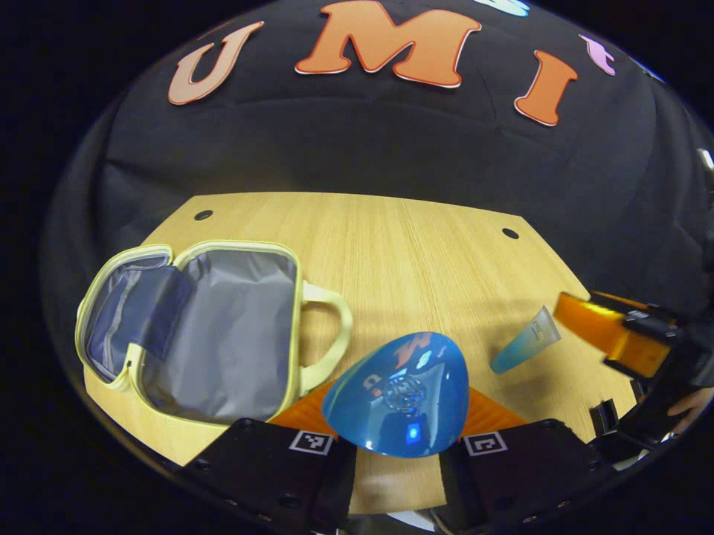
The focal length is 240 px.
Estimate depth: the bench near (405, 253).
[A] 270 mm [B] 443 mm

[B] 443 mm

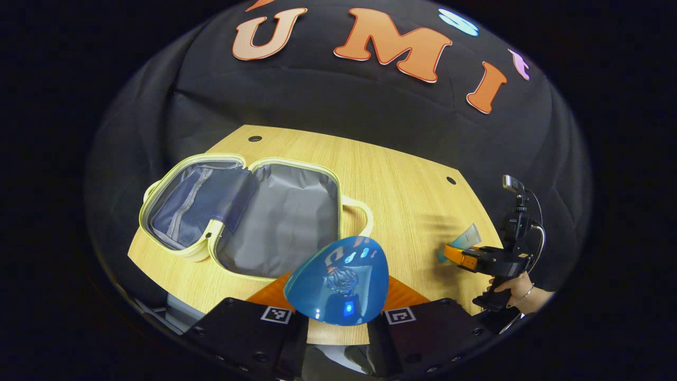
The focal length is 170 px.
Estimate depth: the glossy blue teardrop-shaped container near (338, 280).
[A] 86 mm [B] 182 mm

[A] 86 mm

